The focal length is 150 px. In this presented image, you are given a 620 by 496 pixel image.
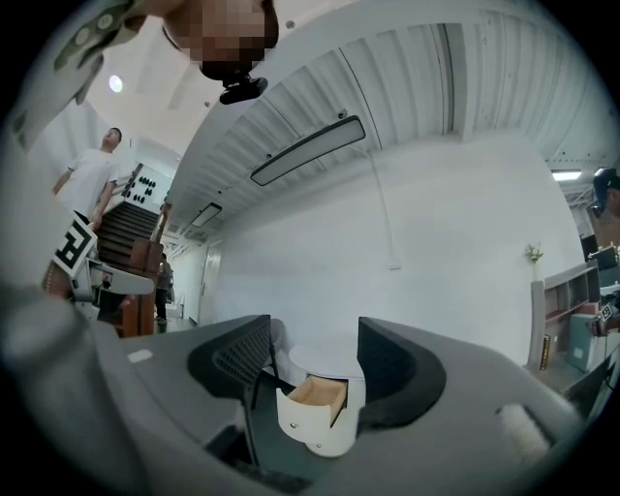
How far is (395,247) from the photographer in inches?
41.86

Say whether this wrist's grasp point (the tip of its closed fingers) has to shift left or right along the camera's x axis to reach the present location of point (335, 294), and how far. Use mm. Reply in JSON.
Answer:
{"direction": "right", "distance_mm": 186}

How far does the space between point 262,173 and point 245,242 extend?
1311 mm

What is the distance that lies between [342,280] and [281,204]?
4.439ft

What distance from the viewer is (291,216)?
1802 millimetres

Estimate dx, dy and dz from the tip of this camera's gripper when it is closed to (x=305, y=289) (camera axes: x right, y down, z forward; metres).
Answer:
(-0.089, 0.395, 1.299)

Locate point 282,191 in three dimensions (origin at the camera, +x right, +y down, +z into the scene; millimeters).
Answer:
(-492, -796, 2064)

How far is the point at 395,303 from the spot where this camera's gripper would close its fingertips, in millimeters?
1114

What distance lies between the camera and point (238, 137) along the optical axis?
3.883 feet

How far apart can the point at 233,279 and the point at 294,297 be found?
132.5cm

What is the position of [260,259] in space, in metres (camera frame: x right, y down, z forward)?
(-0.760, 0.203, 1.914)

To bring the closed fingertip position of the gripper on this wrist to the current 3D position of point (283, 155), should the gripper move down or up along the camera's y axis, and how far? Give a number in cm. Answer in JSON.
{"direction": "up", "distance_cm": 80.8}

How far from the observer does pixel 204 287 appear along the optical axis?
2.82 m

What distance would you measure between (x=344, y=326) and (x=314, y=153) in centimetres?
147.1

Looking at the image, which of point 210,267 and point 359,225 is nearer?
point 359,225

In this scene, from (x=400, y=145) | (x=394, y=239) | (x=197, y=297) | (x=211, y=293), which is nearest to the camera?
(x=394, y=239)

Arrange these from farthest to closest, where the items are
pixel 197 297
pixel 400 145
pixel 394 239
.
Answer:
pixel 197 297
pixel 400 145
pixel 394 239

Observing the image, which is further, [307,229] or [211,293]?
[211,293]

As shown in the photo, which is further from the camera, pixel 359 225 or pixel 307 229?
pixel 307 229

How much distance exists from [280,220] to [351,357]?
66.34 inches

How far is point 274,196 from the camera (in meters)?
2.14

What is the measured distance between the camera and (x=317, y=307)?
4.208ft

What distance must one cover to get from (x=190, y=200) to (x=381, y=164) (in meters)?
3.09

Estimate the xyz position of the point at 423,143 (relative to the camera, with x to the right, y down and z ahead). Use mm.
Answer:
(1116, -1036, 1099)

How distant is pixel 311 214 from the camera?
1625 mm

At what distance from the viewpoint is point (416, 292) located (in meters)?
0.90

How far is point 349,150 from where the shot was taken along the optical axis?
1.41 m
